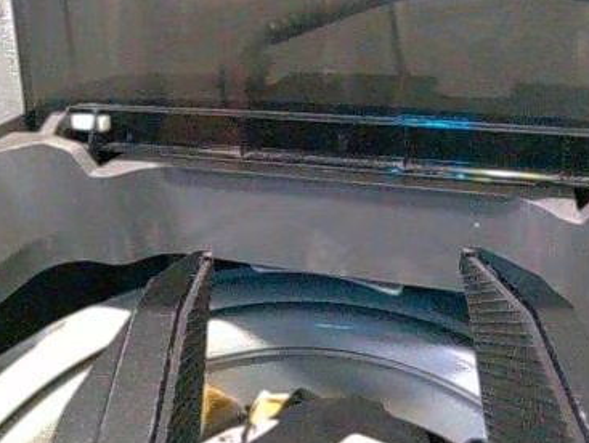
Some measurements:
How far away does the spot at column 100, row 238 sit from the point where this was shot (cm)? 42.4 cm.
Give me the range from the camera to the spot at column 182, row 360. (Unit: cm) 8.5 cm.
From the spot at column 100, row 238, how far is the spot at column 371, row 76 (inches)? 8.0 in.
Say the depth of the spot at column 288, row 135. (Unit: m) 0.384 m.
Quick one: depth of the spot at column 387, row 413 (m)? 0.389 m.
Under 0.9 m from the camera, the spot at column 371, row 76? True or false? True.
